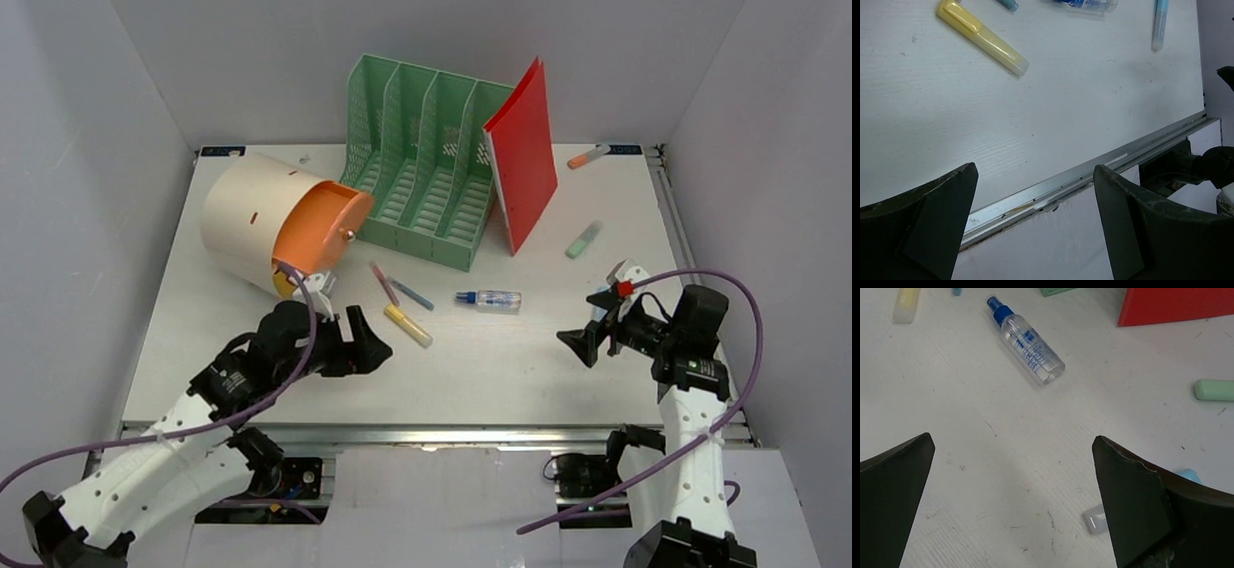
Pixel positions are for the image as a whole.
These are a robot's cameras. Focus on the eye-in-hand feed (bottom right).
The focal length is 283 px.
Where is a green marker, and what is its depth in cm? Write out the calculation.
Location: (1222, 390)
Opposite edges: (1223, 401), (1224, 380)
Span in the image = √((1224 − 1223)² + (401 − 380)²) = 21 px
Real span ≈ 2.3 cm
Depth = focal length × real span / span in the image = 283 × 2.3 / 21 = 31.0 cm
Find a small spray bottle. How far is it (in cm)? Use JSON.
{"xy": [1028, 342], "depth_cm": 31.8}
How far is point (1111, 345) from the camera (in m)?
0.347
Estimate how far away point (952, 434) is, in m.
0.302
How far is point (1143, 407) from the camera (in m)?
0.318
